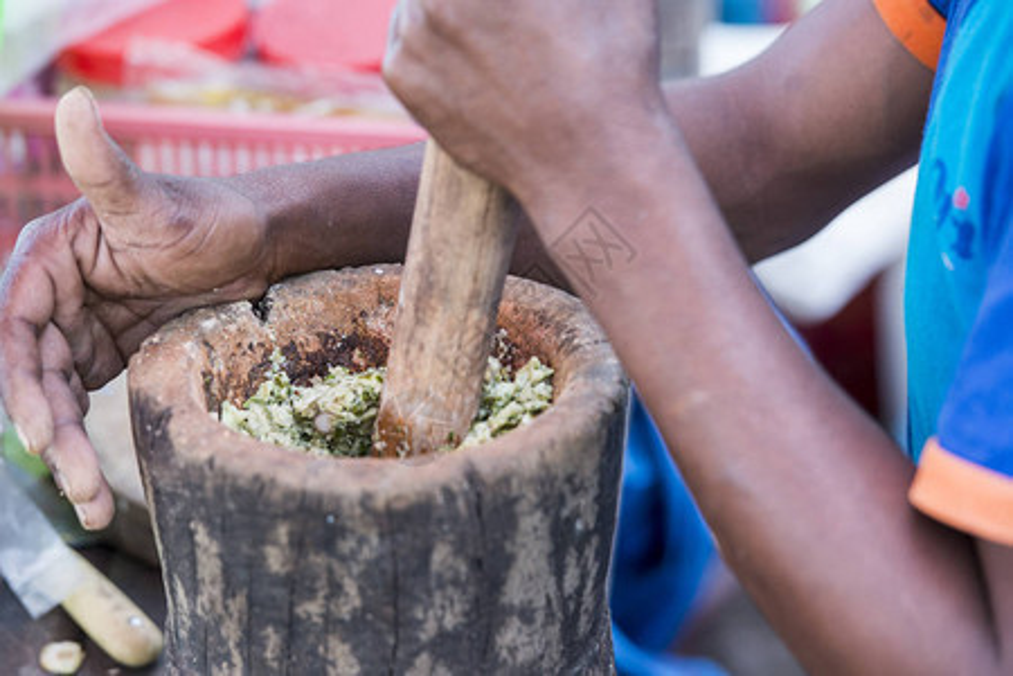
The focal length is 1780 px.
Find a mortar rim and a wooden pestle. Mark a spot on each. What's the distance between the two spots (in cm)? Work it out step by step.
Mortar rim: at (363, 474), depth ≈ 66.0 cm
Wooden pestle: at (444, 307), depth ≈ 70.6 cm
Gap across the image ≈ 6.9 cm
Depth gap = 70.6 - 66.0 = 4.6 cm
Straight-line distance = √(gap across the image² + depth gap²) = √(6.9² + 4.6²) = 8.3 cm
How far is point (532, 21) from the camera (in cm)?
63.8
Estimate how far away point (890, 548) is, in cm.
62.9
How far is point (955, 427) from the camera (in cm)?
62.1
